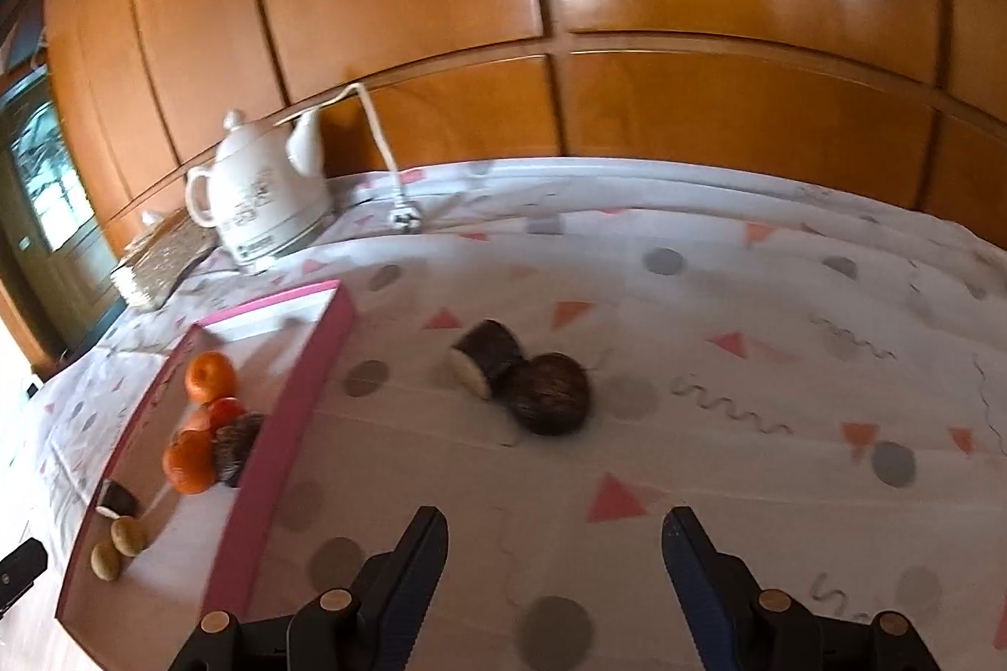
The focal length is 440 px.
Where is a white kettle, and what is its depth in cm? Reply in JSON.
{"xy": [269, 197], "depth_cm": 36.6}
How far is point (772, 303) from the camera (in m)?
0.264
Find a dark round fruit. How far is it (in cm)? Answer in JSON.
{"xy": [549, 390], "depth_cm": 20.5}
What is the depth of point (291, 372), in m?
0.217
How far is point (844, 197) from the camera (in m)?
0.326
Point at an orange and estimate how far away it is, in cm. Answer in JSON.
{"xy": [186, 464], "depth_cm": 18.3}
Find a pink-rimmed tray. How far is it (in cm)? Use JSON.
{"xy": [233, 524], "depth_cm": 15.7}
